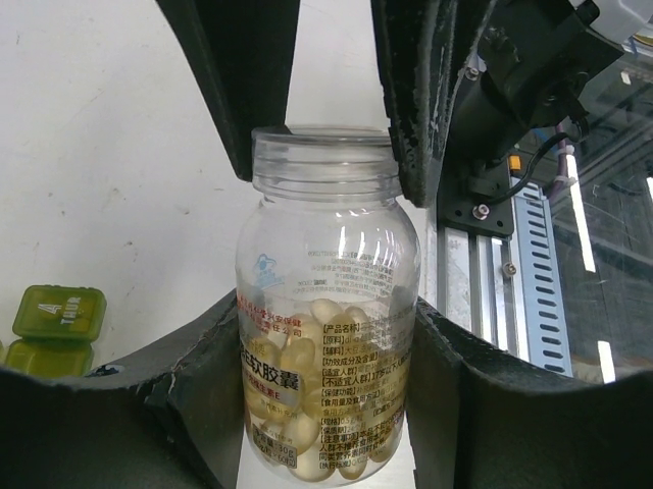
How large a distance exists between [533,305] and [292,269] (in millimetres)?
299

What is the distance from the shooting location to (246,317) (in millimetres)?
102

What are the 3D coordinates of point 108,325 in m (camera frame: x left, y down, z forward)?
(0.133, 0.047, 0.242)

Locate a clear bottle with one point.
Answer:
[327,256]

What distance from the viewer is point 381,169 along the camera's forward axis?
0.09 metres

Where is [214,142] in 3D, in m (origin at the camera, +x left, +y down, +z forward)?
(0.088, -0.084, 0.314)

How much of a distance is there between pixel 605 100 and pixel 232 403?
561 millimetres

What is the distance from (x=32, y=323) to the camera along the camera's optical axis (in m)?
0.21

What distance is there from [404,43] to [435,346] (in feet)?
0.21

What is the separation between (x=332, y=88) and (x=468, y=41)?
0.30 meters

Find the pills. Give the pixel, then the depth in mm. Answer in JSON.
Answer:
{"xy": [307, 357], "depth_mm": 93}

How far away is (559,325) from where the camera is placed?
32.7 centimetres

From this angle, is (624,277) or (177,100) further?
(624,277)

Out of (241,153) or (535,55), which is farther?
(535,55)

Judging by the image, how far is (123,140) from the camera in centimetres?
29.5

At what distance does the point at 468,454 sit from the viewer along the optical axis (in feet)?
0.22

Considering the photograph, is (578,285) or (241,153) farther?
(578,285)

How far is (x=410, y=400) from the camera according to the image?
116 millimetres

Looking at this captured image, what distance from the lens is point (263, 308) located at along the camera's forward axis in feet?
0.31
